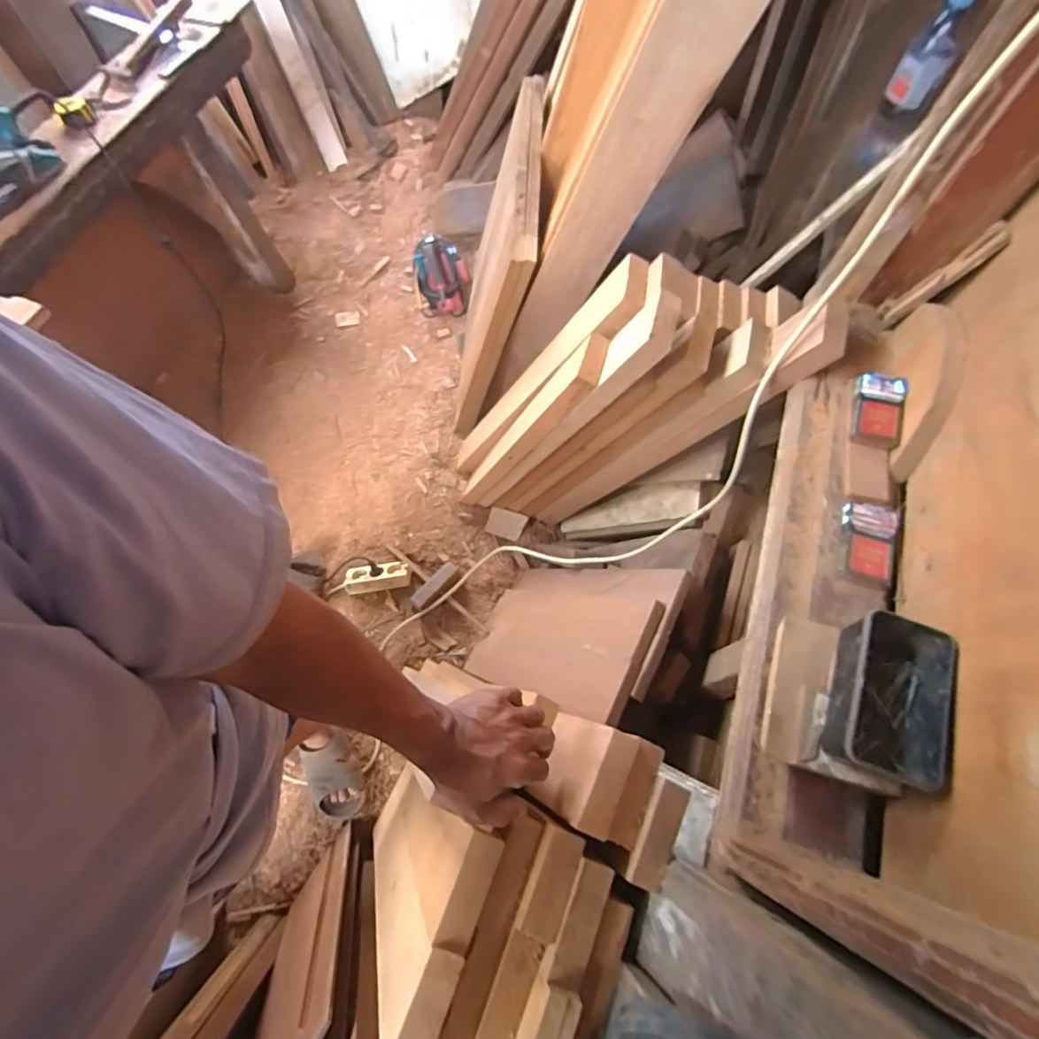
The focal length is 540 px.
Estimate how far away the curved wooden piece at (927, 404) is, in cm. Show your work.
Endpoints: (906, 317), (906, 482)
Physical size ≈ 20.1 cm
Apparent size = 482 − 317 = 165 px
Depth = focal length × physical size / apparent size = 540 × 20.1 / 165 = 65.8 cm
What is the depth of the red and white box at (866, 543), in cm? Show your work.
Endpoints: (871, 503), (871, 581)
Physical size ≈ 9.1 cm
Apparent size = 581 − 503 = 78 px
Depth = focal length × physical size / apparent size = 540 × 9.1 / 78 = 63.0 cm
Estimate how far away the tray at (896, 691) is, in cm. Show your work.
Endpoints: (887, 611), (887, 782)
Physical size ≈ 16.0 cm
Apparent size = 782 − 611 = 171 px
Depth = focal length × physical size / apparent size = 540 × 16.0 / 171 = 50.5 cm
